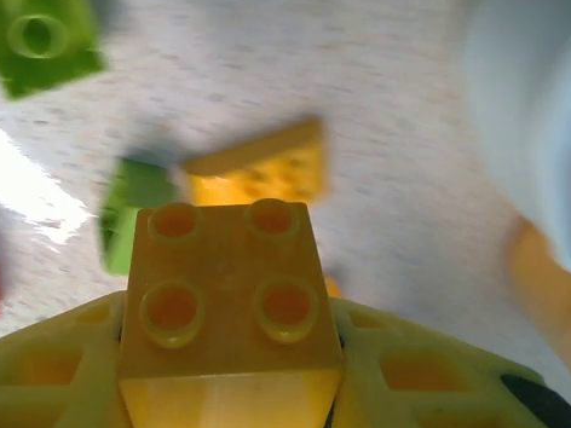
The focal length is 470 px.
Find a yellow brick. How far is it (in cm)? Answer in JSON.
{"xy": [231, 356], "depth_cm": 6.8}
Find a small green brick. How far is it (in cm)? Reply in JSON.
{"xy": [29, 16], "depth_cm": 12.9}
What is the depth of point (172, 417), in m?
0.070
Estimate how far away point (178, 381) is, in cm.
6.6
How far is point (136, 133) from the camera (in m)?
0.182
